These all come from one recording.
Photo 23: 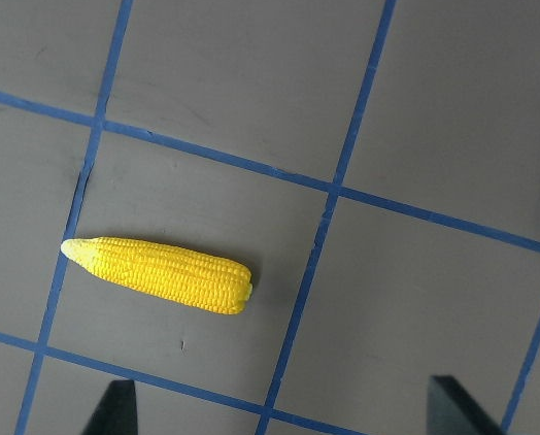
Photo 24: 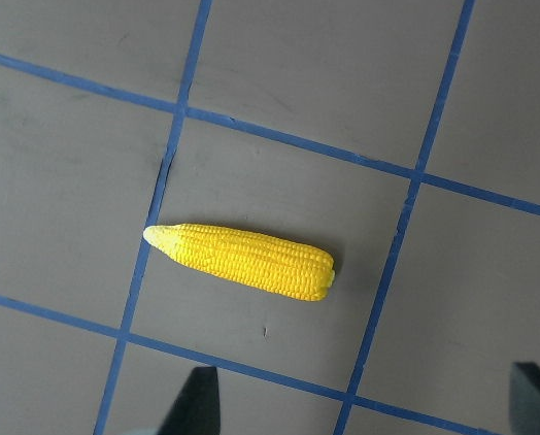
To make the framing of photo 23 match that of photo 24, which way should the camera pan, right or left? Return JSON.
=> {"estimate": "left"}
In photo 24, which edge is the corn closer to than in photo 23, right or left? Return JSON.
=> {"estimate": "right"}
